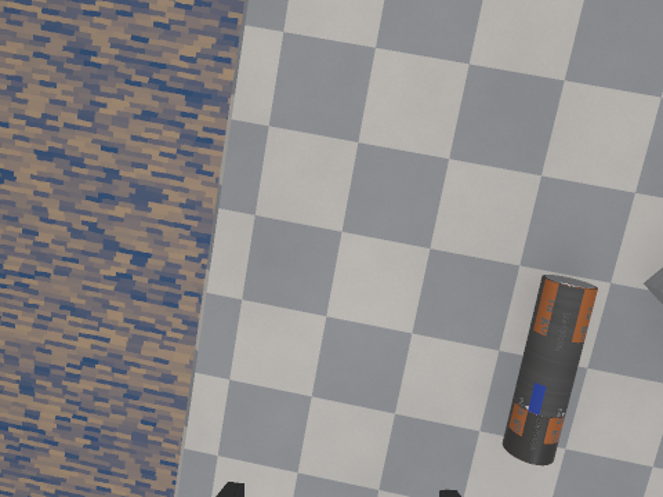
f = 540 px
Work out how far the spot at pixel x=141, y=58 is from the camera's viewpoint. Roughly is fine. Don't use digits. one hundred two centimetres
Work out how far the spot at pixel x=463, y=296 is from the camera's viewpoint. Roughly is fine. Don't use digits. twenty centimetres
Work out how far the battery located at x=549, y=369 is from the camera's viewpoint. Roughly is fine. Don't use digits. eighteen centimetres
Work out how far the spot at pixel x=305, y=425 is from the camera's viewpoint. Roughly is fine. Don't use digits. twenty-one centimetres
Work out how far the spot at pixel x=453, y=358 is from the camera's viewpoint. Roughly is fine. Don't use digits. twenty centimetres
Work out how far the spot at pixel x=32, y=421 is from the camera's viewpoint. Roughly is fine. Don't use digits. one hundred sixteen centimetres
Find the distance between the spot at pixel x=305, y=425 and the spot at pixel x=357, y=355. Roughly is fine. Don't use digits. four centimetres
